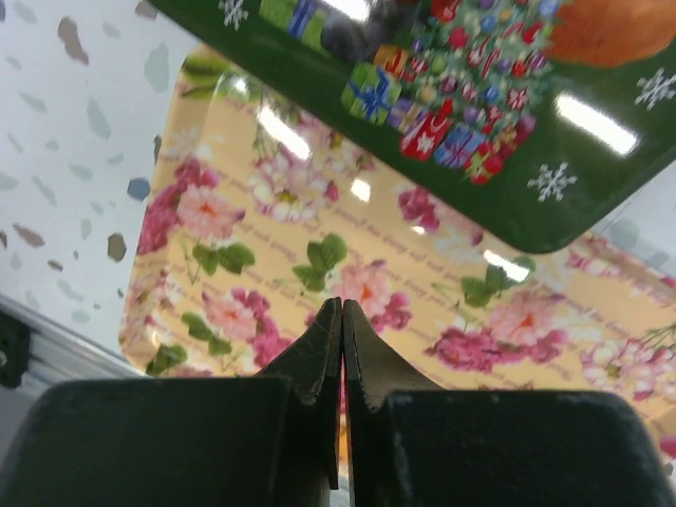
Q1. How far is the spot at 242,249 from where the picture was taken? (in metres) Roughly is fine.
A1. 0.22 metres or so.

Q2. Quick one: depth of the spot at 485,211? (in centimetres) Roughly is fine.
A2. I'd estimate 14 centimetres.

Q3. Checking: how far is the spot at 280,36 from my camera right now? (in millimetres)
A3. 127 millimetres from the camera.

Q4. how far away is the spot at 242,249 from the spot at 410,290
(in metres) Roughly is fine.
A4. roughly 0.09 metres

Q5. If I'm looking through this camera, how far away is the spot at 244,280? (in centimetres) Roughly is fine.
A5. The depth is 23 centimetres.

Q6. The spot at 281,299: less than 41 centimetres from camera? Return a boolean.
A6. true

